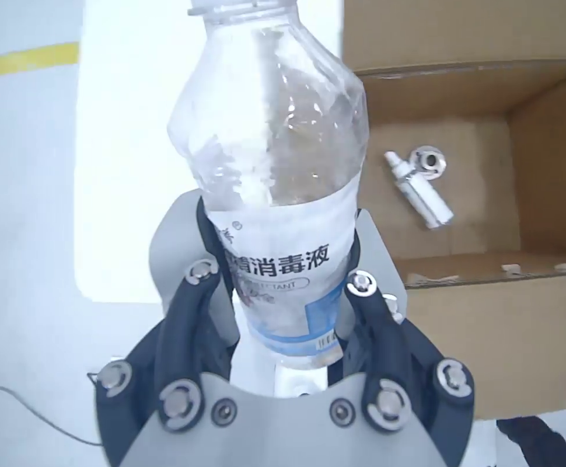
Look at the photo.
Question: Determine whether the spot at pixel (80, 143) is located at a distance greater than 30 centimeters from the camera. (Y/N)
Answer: Y

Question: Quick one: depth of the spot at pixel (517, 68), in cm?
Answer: 28.8 centimeters

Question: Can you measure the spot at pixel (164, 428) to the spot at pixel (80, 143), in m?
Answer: 0.576 meters

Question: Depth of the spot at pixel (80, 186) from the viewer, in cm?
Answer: 48.2 centimeters

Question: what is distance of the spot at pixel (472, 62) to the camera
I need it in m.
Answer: 0.278 meters

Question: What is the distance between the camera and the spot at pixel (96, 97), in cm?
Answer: 47.4 centimeters

